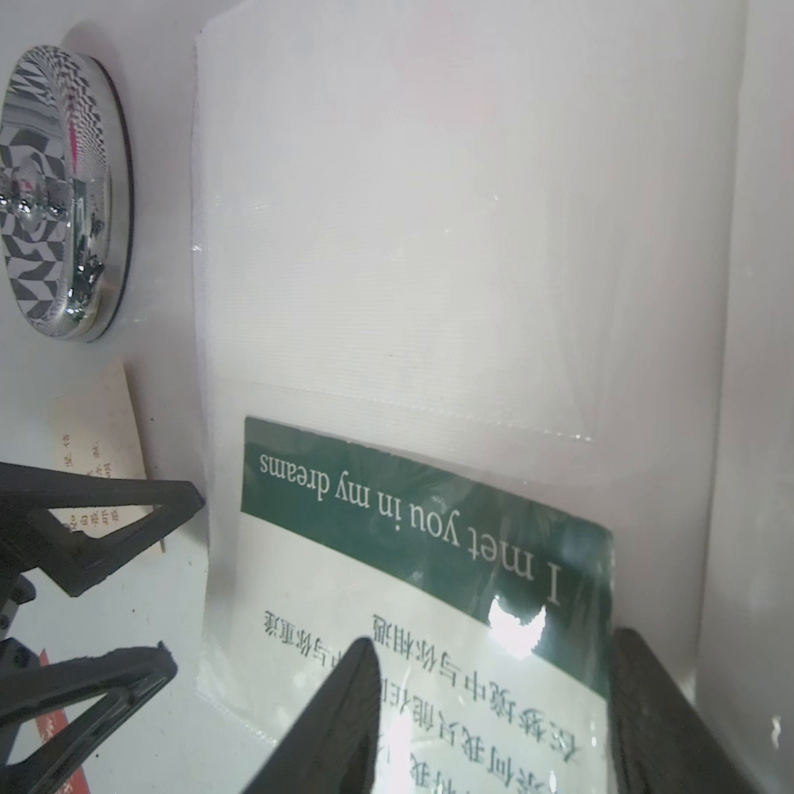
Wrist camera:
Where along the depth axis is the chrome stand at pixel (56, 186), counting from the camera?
~26.9 centimetres
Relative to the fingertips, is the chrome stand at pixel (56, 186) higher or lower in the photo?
Higher
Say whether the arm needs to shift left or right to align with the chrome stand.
Left
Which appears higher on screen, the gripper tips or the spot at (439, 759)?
The gripper tips
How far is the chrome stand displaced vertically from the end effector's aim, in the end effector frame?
5.9 centimetres up
